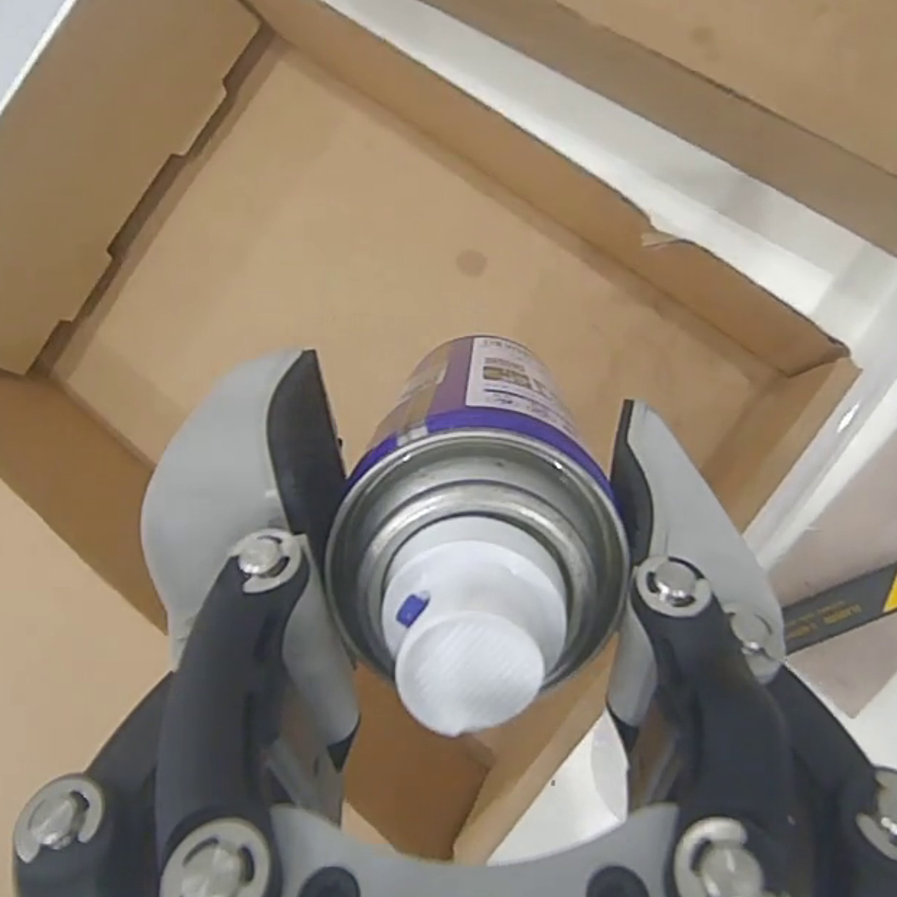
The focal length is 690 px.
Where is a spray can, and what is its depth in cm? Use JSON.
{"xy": [478, 548], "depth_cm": 9.3}
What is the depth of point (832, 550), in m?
0.261
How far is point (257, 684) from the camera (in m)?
0.081
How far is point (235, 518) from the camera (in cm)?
10.7
